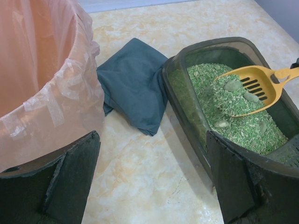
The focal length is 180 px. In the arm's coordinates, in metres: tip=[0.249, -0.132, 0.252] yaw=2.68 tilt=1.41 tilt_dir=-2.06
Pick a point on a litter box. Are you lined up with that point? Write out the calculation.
Litter box: pixel (180, 99)
Going straight down, the gripper lands at: (137, 184)
Error right in the picture: about 0.078 m
Error up in the picture: about 0.158 m
Picture right, in the arm's axes = (cos(yaw), sin(yaw)) = (cos(2.68), sin(2.68)) = (-0.895, 0.445)
Picture up, in the arm's axes = (-sin(yaw), cos(yaw)) = (-0.445, -0.895)
Move = error right * picture right + error up * picture up = 0.078 * (-0.895, 0.445) + 0.158 * (-0.445, -0.895) = (-0.140, -0.107) m
New position = tip + move = (0.249, -0.132) + (-0.140, -0.107) = (0.109, -0.239) m
Distance to move = sqrt((-0.140)^2 + (-0.107)^2) = 0.176 m
Lined up (within 0.02 m)? 0.176 >= 0.02, so no
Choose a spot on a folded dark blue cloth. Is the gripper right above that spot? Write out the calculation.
Folded dark blue cloth: pixel (133, 84)
Going straight down, the gripper lands at: (137, 184)
Error right in the picture: about -0.021 m
Error up in the picture: about 0.209 m
Picture right, in the arm's axes = (cos(yaw), sin(yaw)) = (cos(2.68), sin(2.68)) = (-0.895, 0.445)
Picture up, in the arm's axes = (-sin(yaw), cos(yaw)) = (-0.445, -0.895)
Move = error right * picture right + error up * picture up = -0.021 * (-0.895, 0.445) + 0.209 * (-0.445, -0.895) = (-0.074, -0.196) m
New position = tip + move = (0.249, -0.132) + (-0.074, -0.196) = (0.175, -0.328) m
Distance to move = sqrt((-0.074)^2 + (-0.196)^2) = 0.210 m
Lined up (within 0.02 m)? 0.210 >= 0.02, so no
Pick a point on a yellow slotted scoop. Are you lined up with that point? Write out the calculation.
Yellow slotted scoop: pixel (255, 86)
Going straight down, the gripper lands at: (137, 184)
Error right in the picture: about 0.237 m
Error up in the picture: about 0.187 m
Picture right, in the arm's axes = (cos(yaw), sin(yaw)) = (cos(2.68), sin(2.68)) = (-0.895, 0.445)
Picture up, in the arm's axes = (-sin(yaw), cos(yaw)) = (-0.445, -0.895)
Move = error right * picture right + error up * picture up = 0.237 * (-0.895, 0.445) + 0.187 * (-0.445, -0.895) = (-0.295, -0.062) m
New position = tip + move = (0.249, -0.132) + (-0.295, -0.062) = (-0.046, -0.194) m
Distance to move = sqrt((-0.295)^2 + (-0.062)^2) = 0.301 m
Lined up (within 0.02 m)? 0.301 >= 0.02, so no
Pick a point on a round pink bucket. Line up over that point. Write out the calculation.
Round pink bucket: pixel (42, 79)
Going straight down, the gripper lands at: (137, 184)
Error right in the picture: about -0.166 m
Error up in the picture: about 0.134 m
Picture right, in the arm's axes = (cos(yaw), sin(yaw)) = (cos(2.68), sin(2.68)) = (-0.895, 0.445)
Picture up, in the arm's axes = (-sin(yaw), cos(yaw)) = (-0.445, -0.895)
Move = error right * picture right + error up * picture up = -0.166 * (-0.895, 0.445) + 0.134 * (-0.445, -0.895) = (0.089, -0.194) m
New position = tip + move = (0.249, -0.132) + (0.089, -0.194) = (0.338, -0.326) m
Distance to move = sqrt(0.089^2 + (-0.194)^2) = 0.213 m
Lined up already (within 0.02 m)? 0.213 >= 0.02, so no
